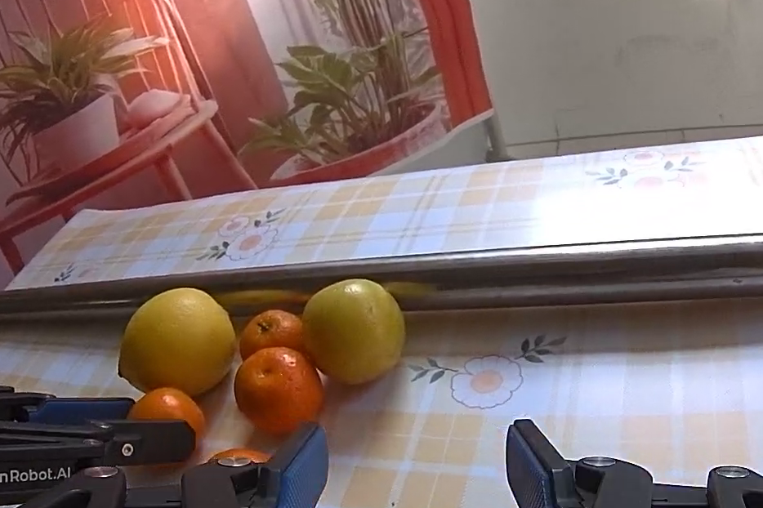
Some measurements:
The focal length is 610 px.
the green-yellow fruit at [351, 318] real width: 4.4 cm
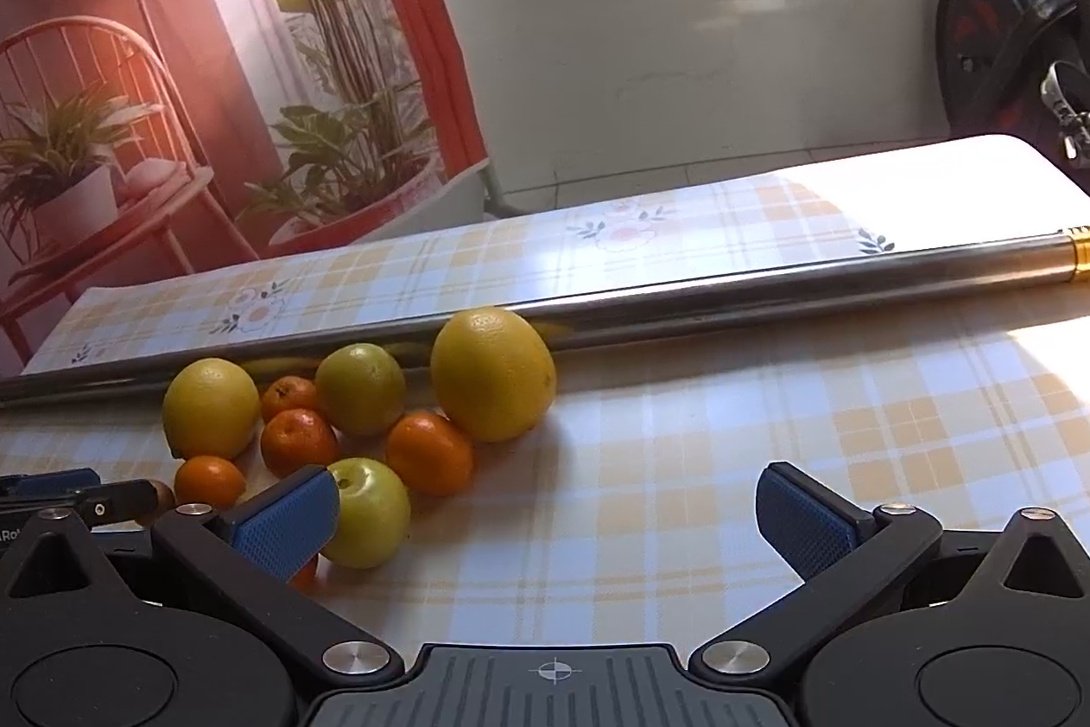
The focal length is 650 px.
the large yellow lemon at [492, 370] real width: 5.8 cm
